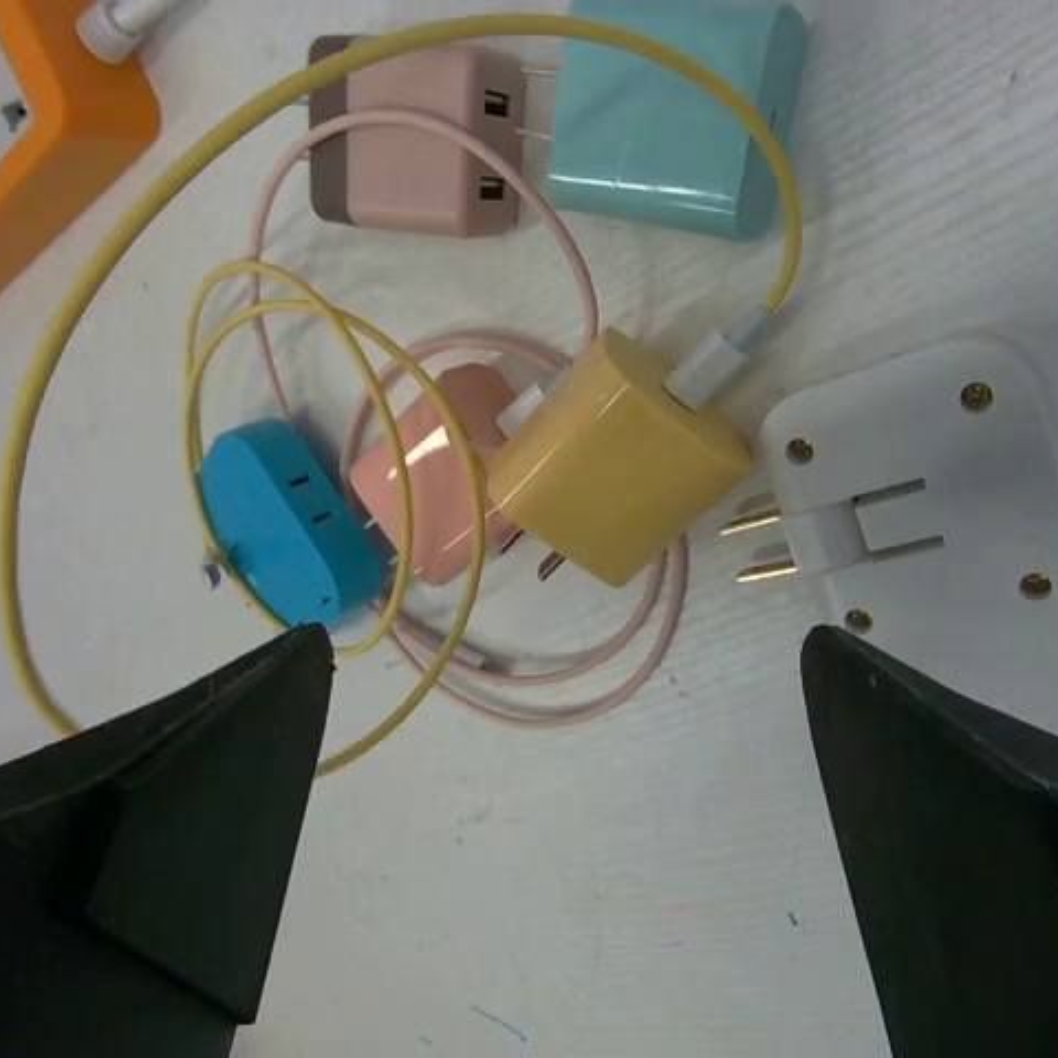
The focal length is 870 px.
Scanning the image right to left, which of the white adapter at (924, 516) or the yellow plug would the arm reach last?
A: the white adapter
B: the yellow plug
B: the yellow plug
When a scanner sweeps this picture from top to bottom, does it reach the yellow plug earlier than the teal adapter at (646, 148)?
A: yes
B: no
B: no
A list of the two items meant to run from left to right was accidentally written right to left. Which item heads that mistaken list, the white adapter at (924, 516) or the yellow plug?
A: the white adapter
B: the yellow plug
A: the white adapter
